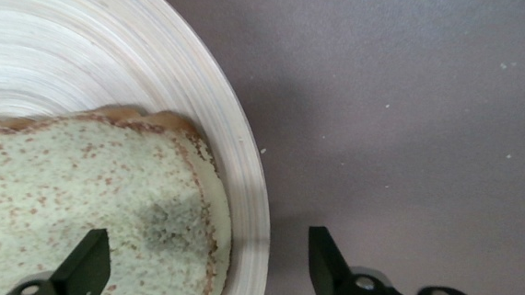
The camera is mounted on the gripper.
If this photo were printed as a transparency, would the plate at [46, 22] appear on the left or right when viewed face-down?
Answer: Right.
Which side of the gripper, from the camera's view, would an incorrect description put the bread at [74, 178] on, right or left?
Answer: Right.
